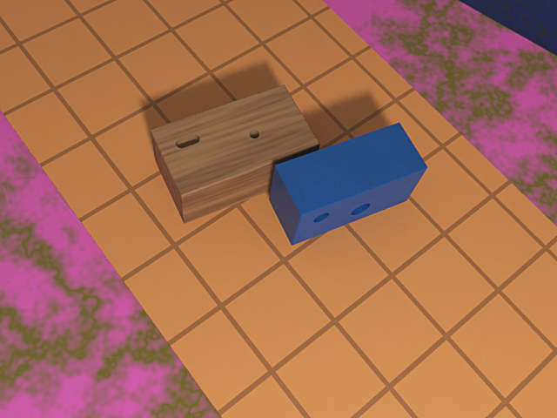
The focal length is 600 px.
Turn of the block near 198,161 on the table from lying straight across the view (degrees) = 26 degrees
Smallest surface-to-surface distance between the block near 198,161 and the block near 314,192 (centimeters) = 0.5 centimeters
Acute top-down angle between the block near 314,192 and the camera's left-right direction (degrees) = 25 degrees
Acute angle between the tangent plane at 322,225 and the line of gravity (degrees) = 1 degree
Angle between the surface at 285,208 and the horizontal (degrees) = 90 degrees
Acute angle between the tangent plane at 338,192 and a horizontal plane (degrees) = 0 degrees
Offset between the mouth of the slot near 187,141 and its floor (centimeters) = 0.5 centimeters
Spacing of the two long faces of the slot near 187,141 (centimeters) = 0.6 centimeters
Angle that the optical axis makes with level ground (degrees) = 63 degrees
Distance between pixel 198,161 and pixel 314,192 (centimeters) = 5.9 centimeters
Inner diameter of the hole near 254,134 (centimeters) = 0.5 centimeters
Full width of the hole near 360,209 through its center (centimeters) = 1.1 centimeters
